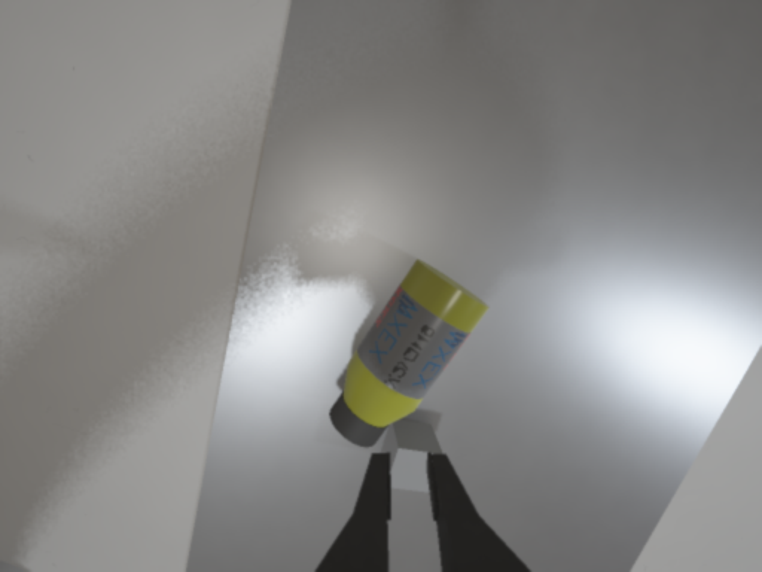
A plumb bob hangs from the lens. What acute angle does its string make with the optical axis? 18 degrees
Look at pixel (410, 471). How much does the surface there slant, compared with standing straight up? 90 degrees
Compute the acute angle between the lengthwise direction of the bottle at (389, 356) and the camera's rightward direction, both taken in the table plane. 57 degrees
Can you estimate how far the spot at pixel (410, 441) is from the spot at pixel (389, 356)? 68 millimetres
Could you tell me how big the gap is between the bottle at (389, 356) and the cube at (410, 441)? 11 millimetres
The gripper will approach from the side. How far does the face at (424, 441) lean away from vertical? 0 degrees
